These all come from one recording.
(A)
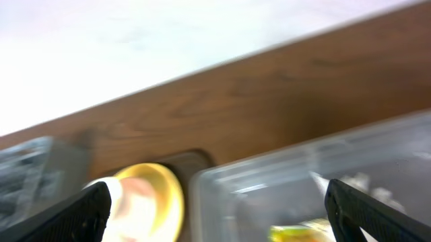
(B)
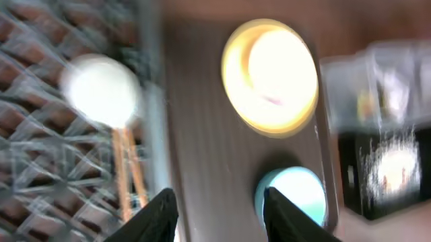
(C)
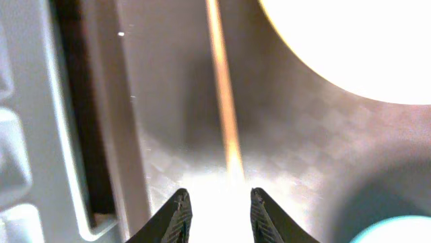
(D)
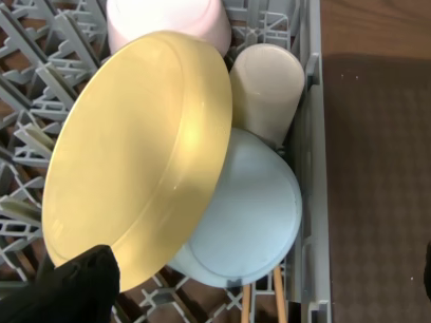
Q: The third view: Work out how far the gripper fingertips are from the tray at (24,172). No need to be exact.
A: about 8 cm
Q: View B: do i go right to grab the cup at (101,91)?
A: no
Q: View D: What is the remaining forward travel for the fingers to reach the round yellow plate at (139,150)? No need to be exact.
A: about 10 cm
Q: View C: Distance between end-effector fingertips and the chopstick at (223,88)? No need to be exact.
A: about 7 cm
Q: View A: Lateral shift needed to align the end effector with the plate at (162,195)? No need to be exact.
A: 9 cm left
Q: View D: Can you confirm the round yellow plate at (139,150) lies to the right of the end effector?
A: no
